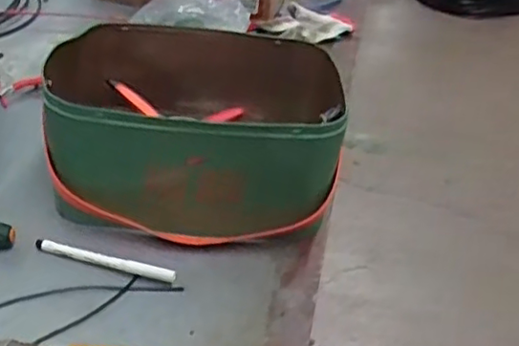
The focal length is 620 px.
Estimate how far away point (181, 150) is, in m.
0.623
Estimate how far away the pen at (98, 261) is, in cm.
59.0
